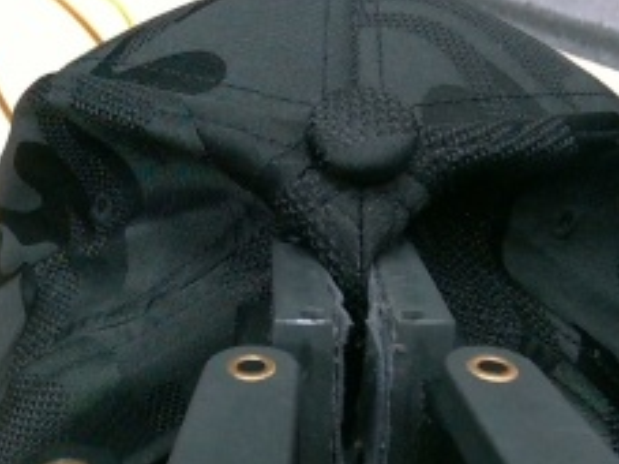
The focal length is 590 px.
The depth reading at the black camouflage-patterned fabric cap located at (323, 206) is 9 cm.
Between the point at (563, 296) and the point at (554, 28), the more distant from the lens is the point at (554, 28).
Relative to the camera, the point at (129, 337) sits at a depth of 10 cm.
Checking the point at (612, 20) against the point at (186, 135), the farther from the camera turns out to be the point at (612, 20).
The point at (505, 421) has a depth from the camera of 6 cm.
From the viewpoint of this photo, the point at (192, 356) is 10 cm away.
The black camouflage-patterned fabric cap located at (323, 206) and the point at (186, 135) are 3 cm apart.
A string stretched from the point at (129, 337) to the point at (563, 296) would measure 8 cm.
